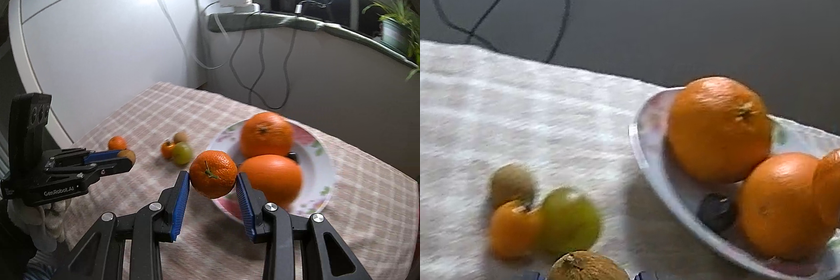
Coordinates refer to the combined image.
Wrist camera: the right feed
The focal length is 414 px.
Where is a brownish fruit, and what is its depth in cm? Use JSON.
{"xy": [512, 186], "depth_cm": 21.2}
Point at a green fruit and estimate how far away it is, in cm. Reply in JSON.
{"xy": [571, 220], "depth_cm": 20.0}
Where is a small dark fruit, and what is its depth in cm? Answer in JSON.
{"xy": [715, 212], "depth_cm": 24.0}
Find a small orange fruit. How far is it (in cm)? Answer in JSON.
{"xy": [514, 229], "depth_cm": 19.1}
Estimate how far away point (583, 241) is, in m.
0.204
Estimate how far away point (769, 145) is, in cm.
25.2
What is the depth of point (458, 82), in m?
0.293
